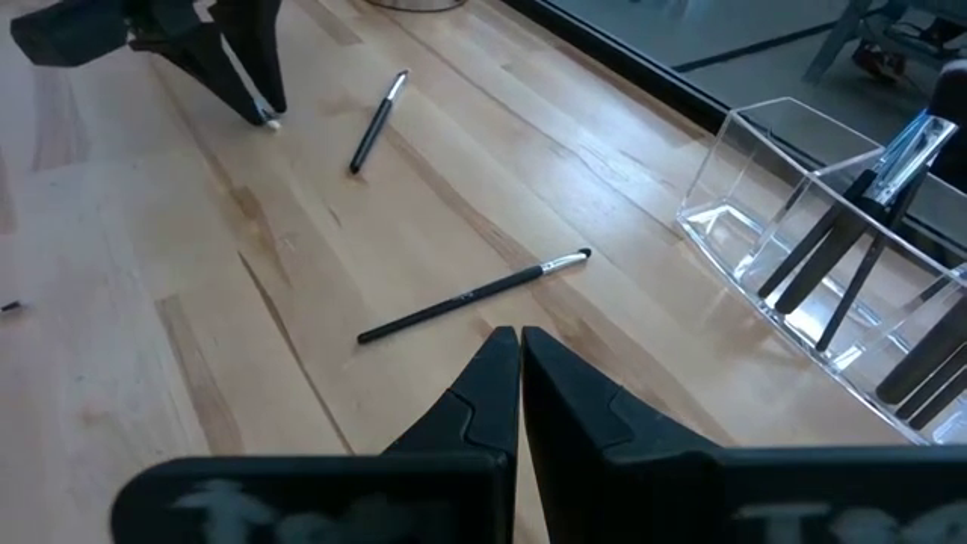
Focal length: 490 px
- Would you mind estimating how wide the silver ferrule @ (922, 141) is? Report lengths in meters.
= 0.019
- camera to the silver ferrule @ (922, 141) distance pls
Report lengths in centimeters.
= 23.6
